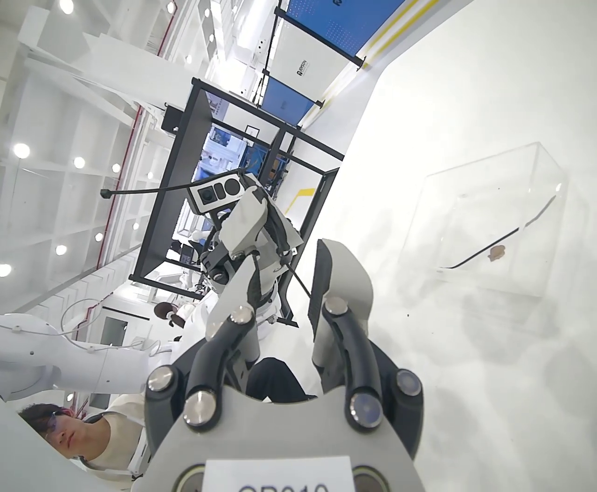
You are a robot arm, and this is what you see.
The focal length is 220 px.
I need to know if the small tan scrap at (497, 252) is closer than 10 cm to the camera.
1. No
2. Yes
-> 1
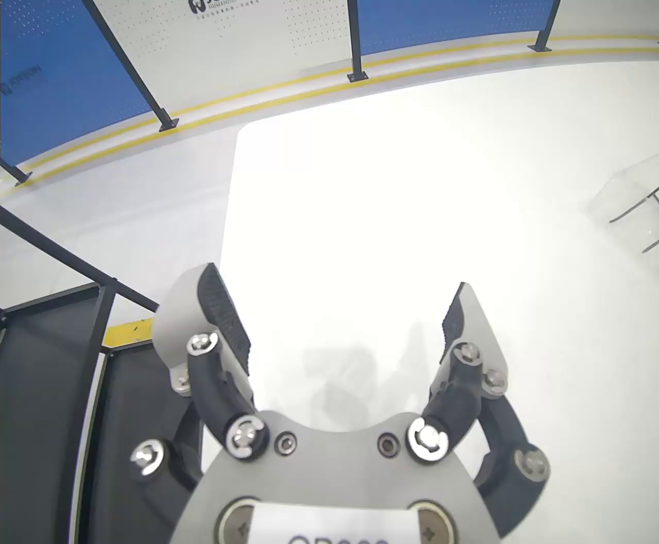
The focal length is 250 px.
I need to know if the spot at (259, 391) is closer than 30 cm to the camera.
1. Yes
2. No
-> 1
